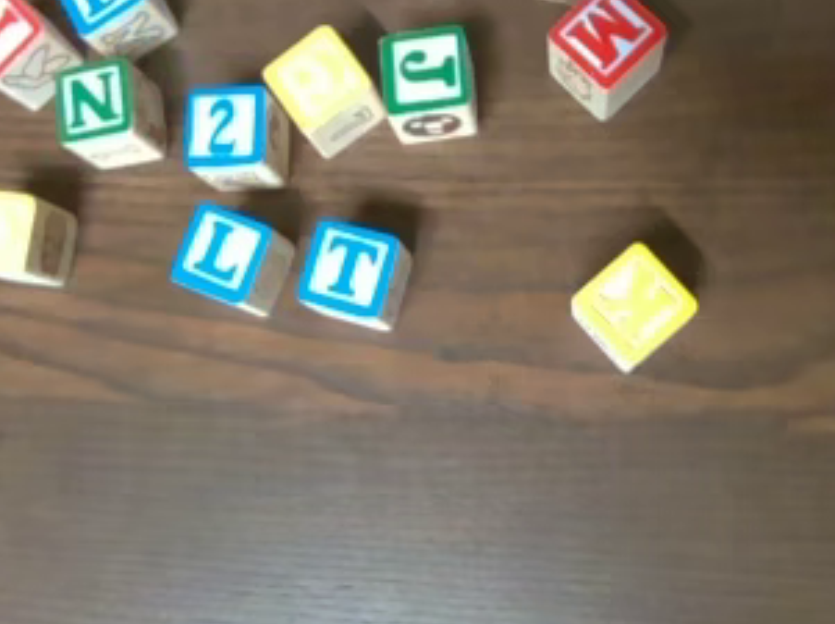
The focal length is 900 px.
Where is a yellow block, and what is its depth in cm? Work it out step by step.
Location: (633, 306)
Edge pixels: (597, 339), (671, 272)
Size in pixels = √((671 - 597)² + (339 - 272)²) = 100 px
True size ≈ 3.2 cm
Distance from the camera = focal length × true size / size in pixels = 900 × 3.2 / 100 = 28.8 cm
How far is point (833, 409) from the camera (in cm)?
30.7
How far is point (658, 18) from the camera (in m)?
0.33
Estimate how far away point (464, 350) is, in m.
0.33
